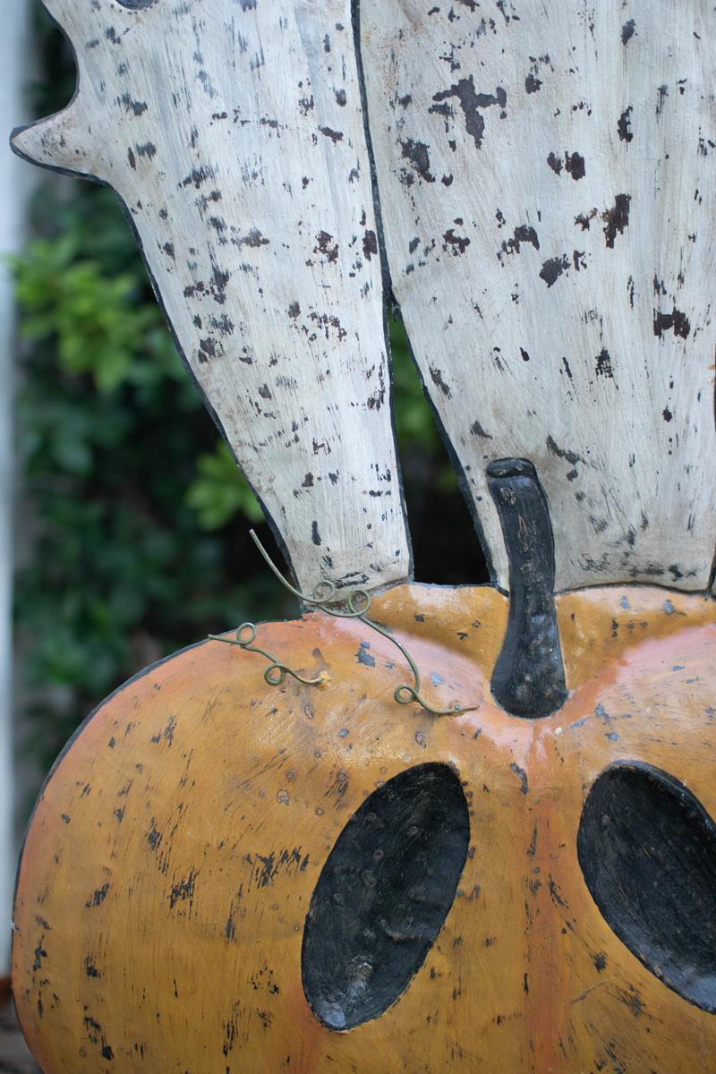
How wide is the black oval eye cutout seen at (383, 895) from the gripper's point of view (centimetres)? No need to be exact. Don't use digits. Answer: five centimetres
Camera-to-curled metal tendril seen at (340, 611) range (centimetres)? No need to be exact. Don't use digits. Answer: fifty-seven centimetres
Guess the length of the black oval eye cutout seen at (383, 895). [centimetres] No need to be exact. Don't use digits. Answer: ten centimetres
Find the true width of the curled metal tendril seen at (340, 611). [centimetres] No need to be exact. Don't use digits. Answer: four centimetres
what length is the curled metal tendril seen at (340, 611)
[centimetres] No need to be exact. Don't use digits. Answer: ten centimetres
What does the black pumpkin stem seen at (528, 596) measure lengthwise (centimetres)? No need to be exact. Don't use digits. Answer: ten centimetres
